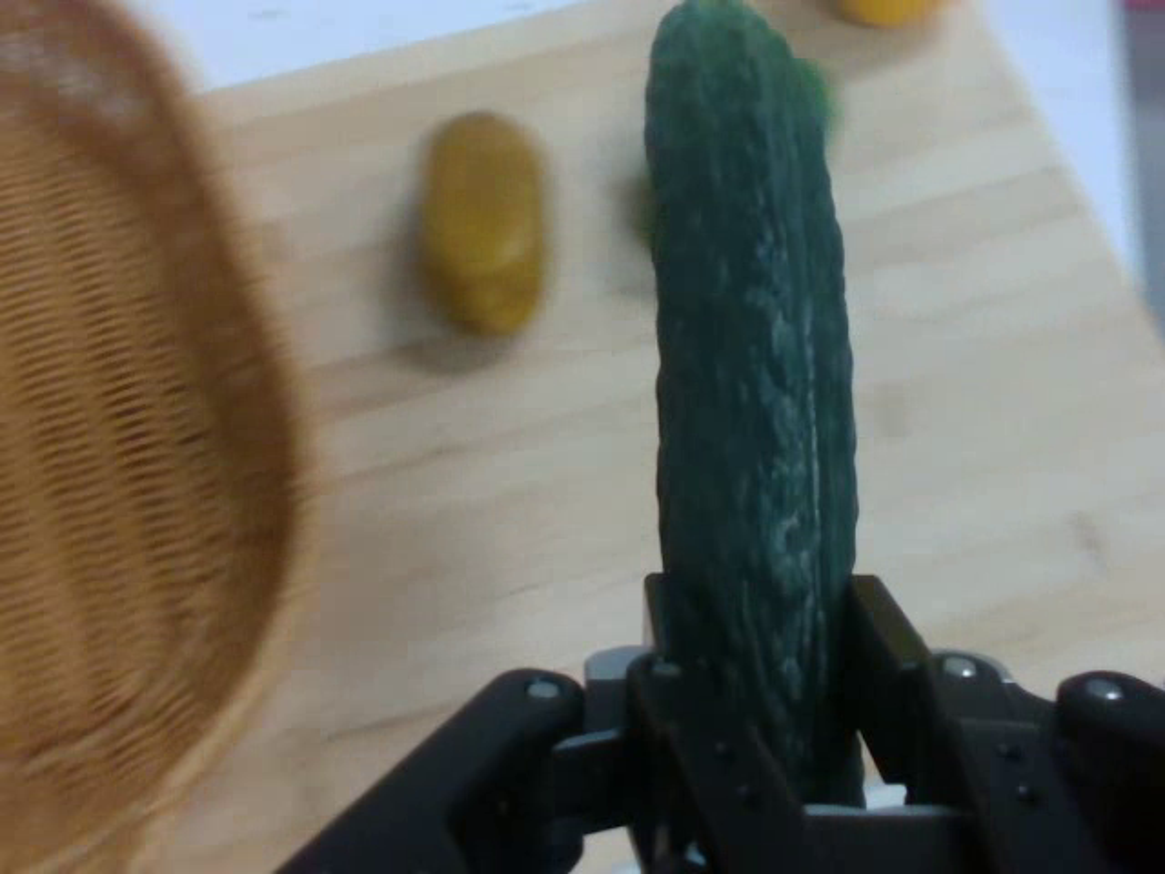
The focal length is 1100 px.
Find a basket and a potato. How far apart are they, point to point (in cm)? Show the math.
Basket: at (130, 527), depth ~ 41.2 cm
Potato: at (485, 223), depth ~ 40.2 cm
Offset in the image plane ~ 17.3 cm
Depth offset = 41.2 - 40.2 = 1.0 cm
Distance = sqrt(offset in the image plane**2 + depth offset**2) = sqrt(17.3**2 + 1.0**2) = 17.3 cm
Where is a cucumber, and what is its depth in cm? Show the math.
Position in the image: (750, 381)
Edge pixels: (658, 406), (851, 399)
Size in pixels = sqrt((851 - 658)**2 + (406 - 399)**2) = 193 px
Physical size ~ 2.9 cm
Depth = focal length * physical size / size in pixels = 1100 * 2.9 / 193 = 16.5 cm
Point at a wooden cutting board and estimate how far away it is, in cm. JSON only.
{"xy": [512, 494], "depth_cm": 42.6}
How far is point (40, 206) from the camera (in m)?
0.451
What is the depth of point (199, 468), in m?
0.420
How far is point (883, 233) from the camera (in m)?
0.469
